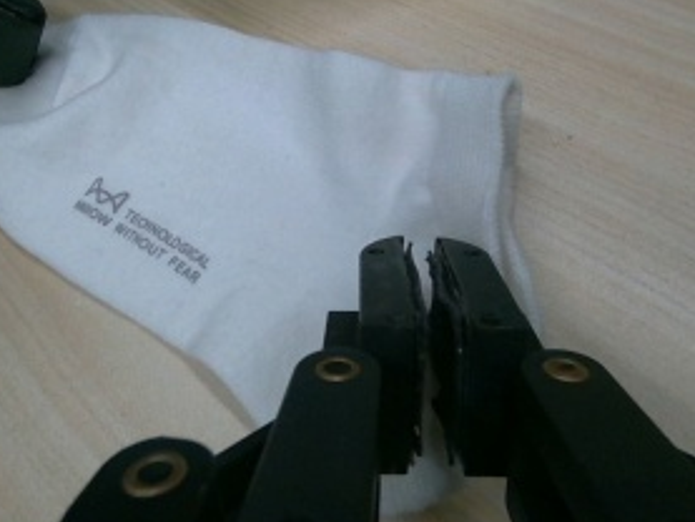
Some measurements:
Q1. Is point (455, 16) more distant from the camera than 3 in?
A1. Yes

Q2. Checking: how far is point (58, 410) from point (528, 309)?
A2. ~10.6 cm

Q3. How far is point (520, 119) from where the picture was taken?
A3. ~12.8 cm

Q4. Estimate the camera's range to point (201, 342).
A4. ~11.5 cm

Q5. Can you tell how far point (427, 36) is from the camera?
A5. ~14.3 cm

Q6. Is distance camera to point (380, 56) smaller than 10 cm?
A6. No

